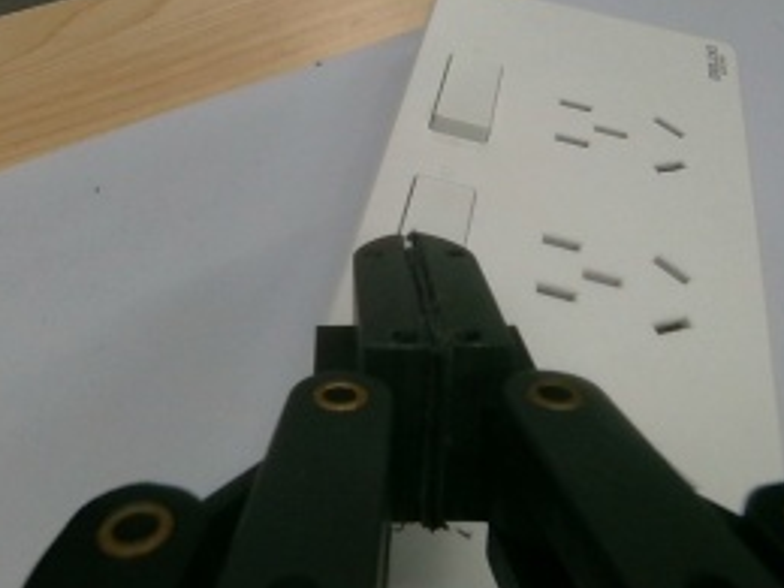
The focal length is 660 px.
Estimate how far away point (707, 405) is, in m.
0.119
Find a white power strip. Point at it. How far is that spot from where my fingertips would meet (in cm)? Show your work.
Where the fingertips would meet: at (397, 296), depth ≈ 11.4 cm
White power strip: at (565, 164), depth ≈ 15.0 cm
Ahead = object depth − fingertip depth = 15.0 − 11.4 = 3.6 cm
Right of the fingertips ≈ 4.2 cm
Down from the fingertips ≈ -2.8 cm
Total distance = √(ahead² + right² + down²) = √(3.6² + 4.2² + (-2.8)²) = 6.2 cm
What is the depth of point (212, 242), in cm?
16.2
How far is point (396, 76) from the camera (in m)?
0.200
